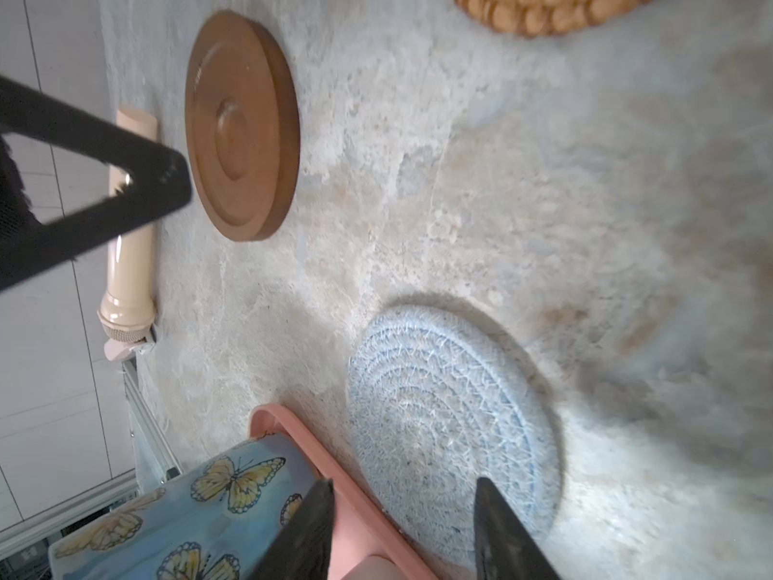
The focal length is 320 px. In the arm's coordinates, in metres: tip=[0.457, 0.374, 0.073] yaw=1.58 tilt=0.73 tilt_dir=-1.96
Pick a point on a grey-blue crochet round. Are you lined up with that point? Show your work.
Grey-blue crochet round: at (455, 427)
Going straight down, the gripper lands at: (466, 428)
Offset right in the image ~ -0.006 m
Offset up in the image ~ -0.002 m
Image right, in the arm's axes = (cos(yaw), sin(yaw)) = (cos(1.58), sin(1.58)) = (-0.009, 1.000)
Image up, in the arm's axes = (-sin(yaw), cos(yaw)) = (-1.000, -0.009)
Move = offset right * image right + offset up * image up = -0.006 * (-0.009, 1.000) + (-0.002) * (-1.000, -0.009) = (0.002, -0.006) m
Goal = tip + move = (0.457, 0.374) + (0.002, -0.006) = (0.459, 0.368) m
Distance to move = sqrt(0.002**2 + (-0.006)**2) = 0.006 m
Lined up (within 0.02 m)? 0.006 < 0.02, so yes
